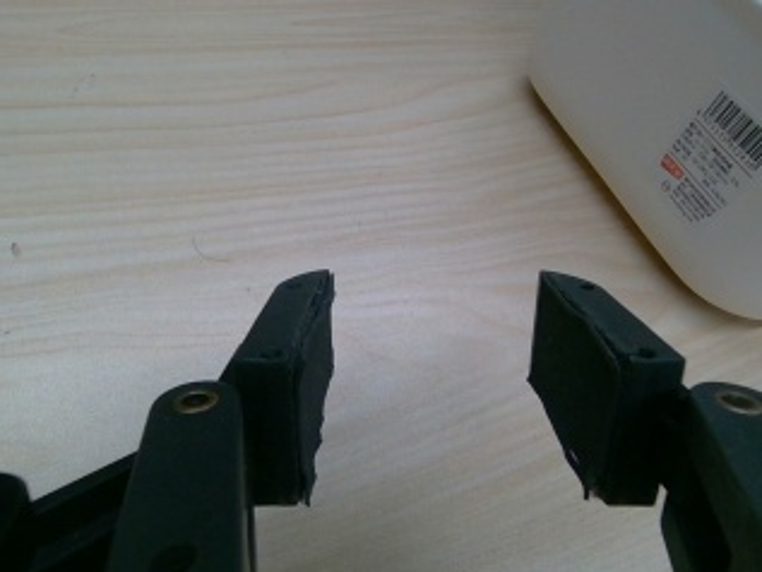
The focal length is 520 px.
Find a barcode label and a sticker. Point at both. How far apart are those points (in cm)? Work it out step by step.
Barcode label: pixel (727, 116), depth ≈ 15.1 cm
Sticker: pixel (719, 155), depth ≈ 15.5 cm
Offset across the image ≈ 1.0 cm
Depth offset = 15.5 - 15.1 = 0.4 cm
Total distance = √(offset across the image² + depth offset²) = √(1.0² + 0.4²) = 1.1 cm
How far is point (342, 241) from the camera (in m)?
0.18
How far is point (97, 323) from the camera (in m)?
0.15
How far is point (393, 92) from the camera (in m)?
0.23
